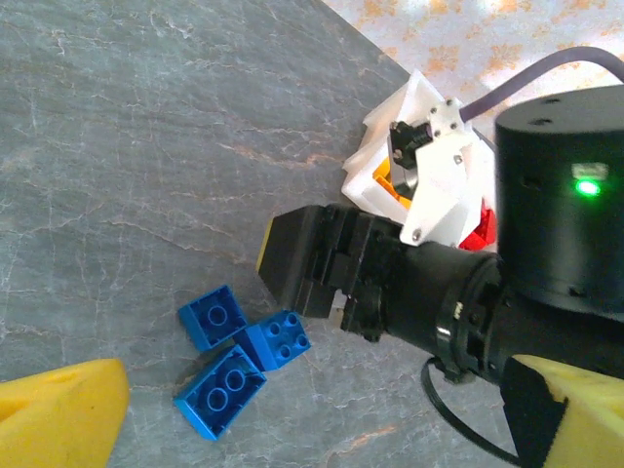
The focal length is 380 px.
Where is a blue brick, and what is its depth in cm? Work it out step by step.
Position in the image: (213, 317)
Edges: (188, 332), (238, 305)
Size in pixels = sqrt((238 - 188)**2 + (332 - 305)**2) = 57 px
True size ~ 3.6 cm
Depth = focal length * true size / size in pixels = 380 * 3.6 / 57 = 24.0 cm
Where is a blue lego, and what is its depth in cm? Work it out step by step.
Position in the image: (221, 390)
Edges: (191, 422), (252, 362)
Size in pixels = sqrt((252 - 191)**2 + (422 - 362)**2) = 86 px
True size ~ 5.0 cm
Depth = focal length * true size / size in pixels = 380 * 5.0 / 86 = 22.1 cm
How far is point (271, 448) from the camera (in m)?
0.261
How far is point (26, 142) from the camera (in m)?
0.238
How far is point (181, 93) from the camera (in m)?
0.323
